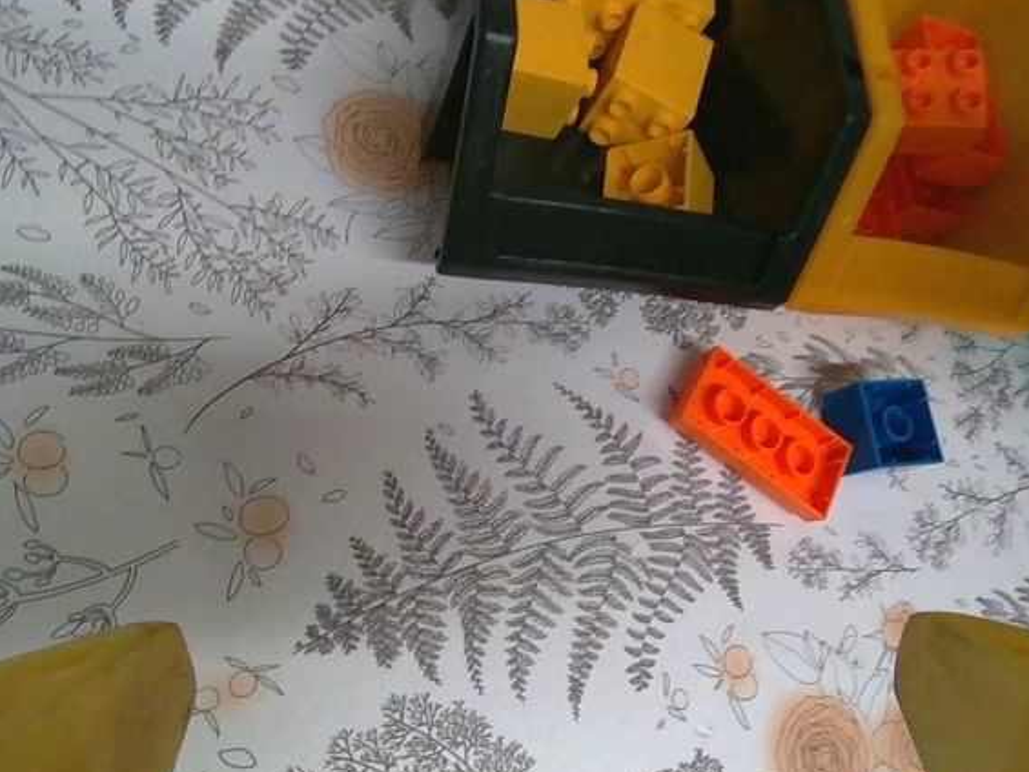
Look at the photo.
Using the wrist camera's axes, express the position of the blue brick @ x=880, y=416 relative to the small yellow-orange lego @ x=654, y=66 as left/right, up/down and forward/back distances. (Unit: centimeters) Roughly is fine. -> 8 centimetres right, 12 centimetres down, 1 centimetre forward
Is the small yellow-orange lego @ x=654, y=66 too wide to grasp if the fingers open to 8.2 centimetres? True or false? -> false
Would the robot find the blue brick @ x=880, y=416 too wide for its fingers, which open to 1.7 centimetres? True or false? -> true
